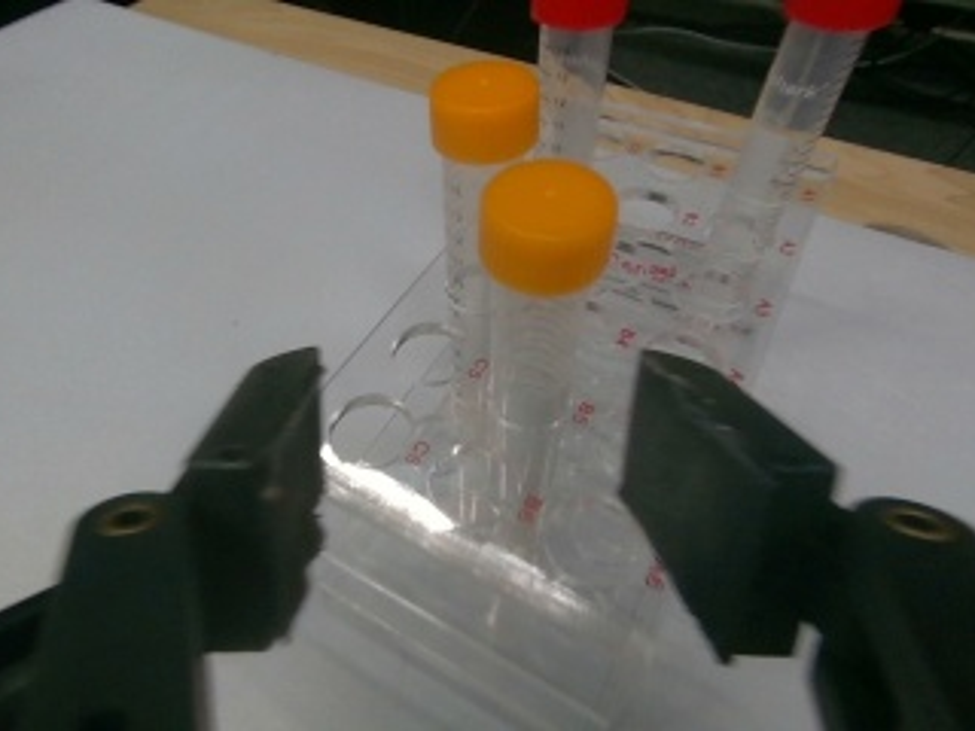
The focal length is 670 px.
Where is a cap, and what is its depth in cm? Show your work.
Location: (546, 217)
Edges: (479, 226), (613, 226)
Apparent size = 613 − 479 = 134 px
True size ≈ 1.9 cm
Distance = focal length × true size / apparent size = 670 × 1.9 / 134 = 9.5 cm
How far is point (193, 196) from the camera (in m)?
0.315
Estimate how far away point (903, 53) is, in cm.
151.4
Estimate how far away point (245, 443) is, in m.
0.073
